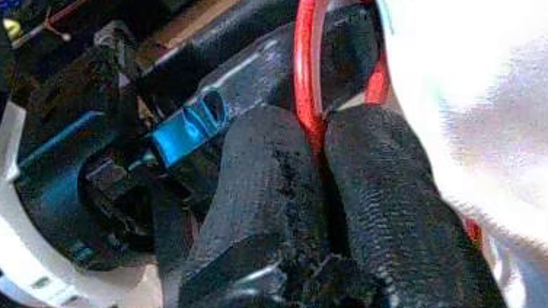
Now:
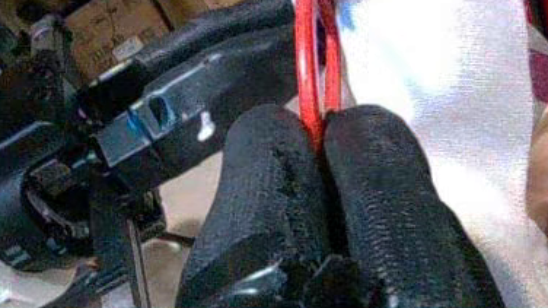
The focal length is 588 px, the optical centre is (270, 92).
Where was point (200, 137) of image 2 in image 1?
hidden
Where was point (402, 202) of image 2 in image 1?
on the gripper
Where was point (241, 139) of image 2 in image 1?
on the gripper
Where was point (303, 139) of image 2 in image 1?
on the gripper
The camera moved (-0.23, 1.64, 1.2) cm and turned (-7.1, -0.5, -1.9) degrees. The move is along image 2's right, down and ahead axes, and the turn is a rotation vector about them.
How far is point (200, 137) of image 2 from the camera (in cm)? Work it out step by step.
Match in image 1: hidden, so can't triangulate
Depth: about 14.1 cm
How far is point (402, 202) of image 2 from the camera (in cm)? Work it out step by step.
Match in image 1: it moves with the camera, so can't triangulate
Depth: about 6.6 cm
